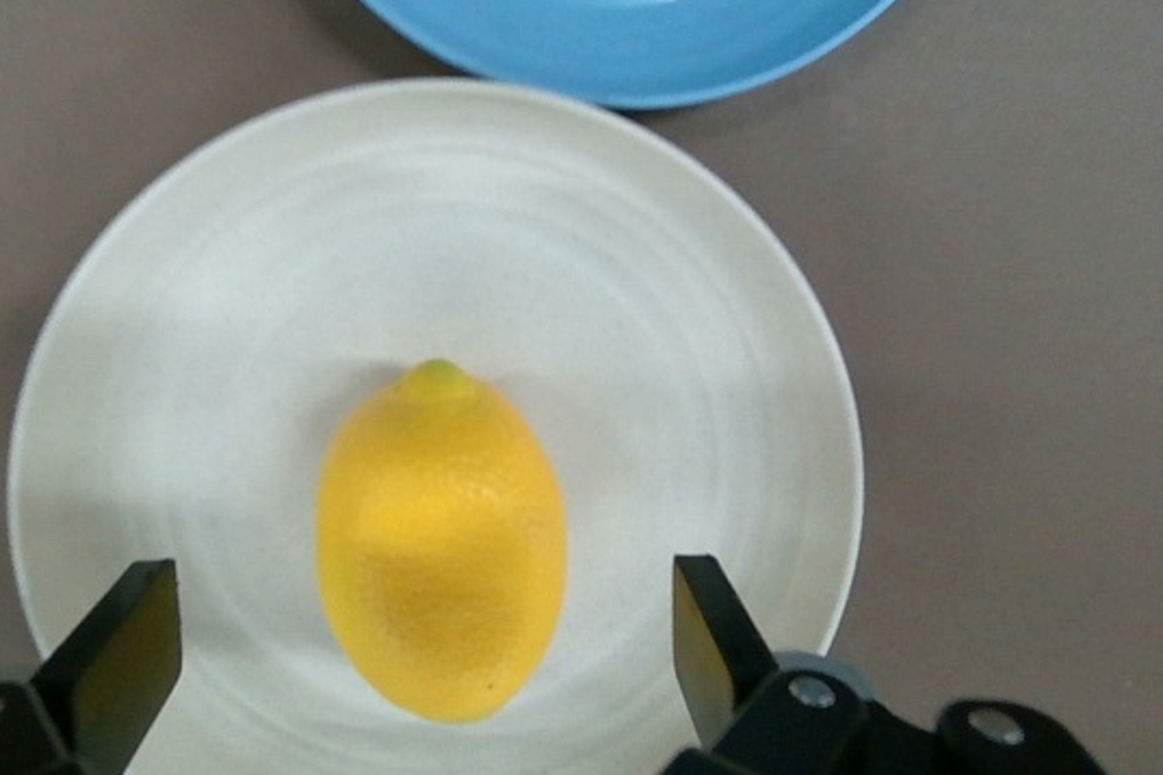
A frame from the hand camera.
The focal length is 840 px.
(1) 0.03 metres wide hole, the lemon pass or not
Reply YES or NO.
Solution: NO
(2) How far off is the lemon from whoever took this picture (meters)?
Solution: 0.187 metres
